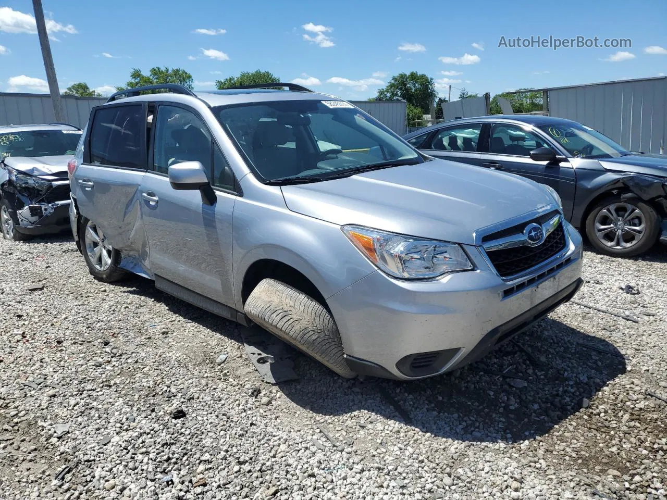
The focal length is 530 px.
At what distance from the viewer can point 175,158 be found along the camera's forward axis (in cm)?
402

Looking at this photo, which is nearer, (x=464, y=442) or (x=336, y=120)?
(x=464, y=442)

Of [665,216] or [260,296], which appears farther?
[665,216]

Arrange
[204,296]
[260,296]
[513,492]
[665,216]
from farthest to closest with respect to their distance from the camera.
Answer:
[665,216] → [204,296] → [260,296] → [513,492]

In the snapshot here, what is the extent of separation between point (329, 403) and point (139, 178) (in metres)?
2.41

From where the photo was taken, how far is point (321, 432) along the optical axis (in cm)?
291

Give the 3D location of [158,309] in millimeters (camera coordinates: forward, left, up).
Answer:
(4781, 1584, -534)

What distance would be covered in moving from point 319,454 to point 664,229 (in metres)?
4.96

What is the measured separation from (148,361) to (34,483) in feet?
4.06

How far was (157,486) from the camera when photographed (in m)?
2.53

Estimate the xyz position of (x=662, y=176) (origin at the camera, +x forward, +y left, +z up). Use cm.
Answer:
(578, -359, 80)

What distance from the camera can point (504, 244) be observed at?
9.39 ft

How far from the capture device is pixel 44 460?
2.75 meters

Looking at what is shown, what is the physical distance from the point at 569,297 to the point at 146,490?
2663mm

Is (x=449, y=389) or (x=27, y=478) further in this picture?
(x=449, y=389)

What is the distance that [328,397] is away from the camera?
3246 millimetres

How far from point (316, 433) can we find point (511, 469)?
1021 millimetres

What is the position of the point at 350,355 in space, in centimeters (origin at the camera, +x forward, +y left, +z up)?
(293, -9, -58)

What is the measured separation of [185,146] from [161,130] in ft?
1.45

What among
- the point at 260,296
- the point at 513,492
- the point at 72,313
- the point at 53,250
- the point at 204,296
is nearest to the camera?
the point at 513,492

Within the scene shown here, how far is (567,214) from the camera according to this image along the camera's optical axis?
6.48m

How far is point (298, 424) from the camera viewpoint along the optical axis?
2986 millimetres

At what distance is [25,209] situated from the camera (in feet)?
25.1
